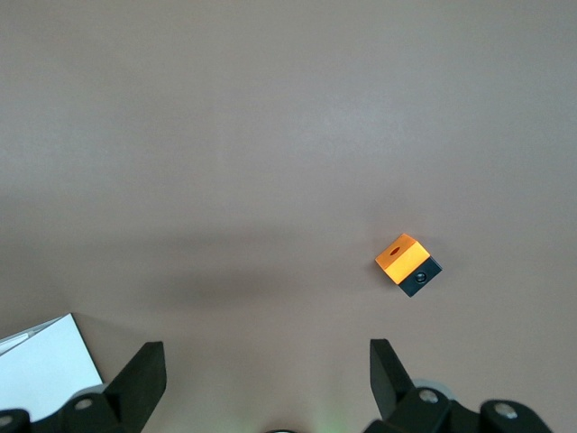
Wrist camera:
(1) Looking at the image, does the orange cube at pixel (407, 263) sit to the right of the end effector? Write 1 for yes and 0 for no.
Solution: 1
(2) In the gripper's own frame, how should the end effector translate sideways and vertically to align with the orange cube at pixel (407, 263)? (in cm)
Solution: Right 20.0 centimetres and down 5.8 centimetres.
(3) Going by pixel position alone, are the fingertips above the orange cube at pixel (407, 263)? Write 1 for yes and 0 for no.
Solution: 0.
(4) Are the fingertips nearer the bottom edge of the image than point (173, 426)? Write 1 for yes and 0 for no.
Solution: 0.
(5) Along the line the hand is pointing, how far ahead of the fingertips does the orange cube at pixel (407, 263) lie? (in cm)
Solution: Around 38.2 centimetres.
